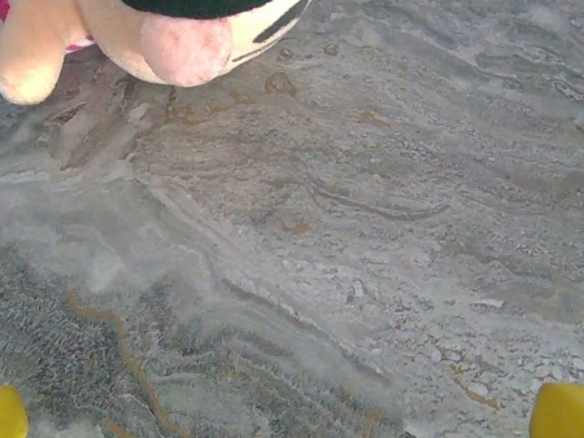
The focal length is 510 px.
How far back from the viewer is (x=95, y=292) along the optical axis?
161 millimetres

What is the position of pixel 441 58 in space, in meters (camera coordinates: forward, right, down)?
(0.235, 0.068, -0.073)

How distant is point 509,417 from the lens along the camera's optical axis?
14.3 cm

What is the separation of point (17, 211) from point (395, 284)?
0.442ft

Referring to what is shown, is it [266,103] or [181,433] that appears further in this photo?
[266,103]

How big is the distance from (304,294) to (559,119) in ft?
0.442

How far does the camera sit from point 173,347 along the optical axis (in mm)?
151

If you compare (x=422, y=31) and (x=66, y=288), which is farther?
(x=422, y=31)

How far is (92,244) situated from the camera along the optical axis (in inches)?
6.76

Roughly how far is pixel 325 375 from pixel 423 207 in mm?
72

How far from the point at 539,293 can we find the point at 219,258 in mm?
104

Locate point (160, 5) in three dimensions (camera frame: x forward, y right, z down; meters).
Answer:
(0.160, -0.042, -0.068)

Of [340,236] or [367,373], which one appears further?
[340,236]

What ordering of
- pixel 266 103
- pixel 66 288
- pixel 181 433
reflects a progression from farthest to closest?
1. pixel 266 103
2. pixel 66 288
3. pixel 181 433

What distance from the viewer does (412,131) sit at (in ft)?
0.681

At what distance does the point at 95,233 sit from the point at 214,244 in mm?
42

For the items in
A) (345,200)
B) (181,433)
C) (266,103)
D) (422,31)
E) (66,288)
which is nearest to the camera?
(181,433)

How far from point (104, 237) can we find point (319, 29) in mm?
145

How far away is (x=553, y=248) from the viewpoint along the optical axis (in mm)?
177

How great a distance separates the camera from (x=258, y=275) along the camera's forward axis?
6.56 inches

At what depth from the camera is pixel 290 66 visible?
23.0 centimetres

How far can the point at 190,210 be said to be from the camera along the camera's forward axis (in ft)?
0.595

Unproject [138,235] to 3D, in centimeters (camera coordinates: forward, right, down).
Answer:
(17.4, -5.3, 0.6)
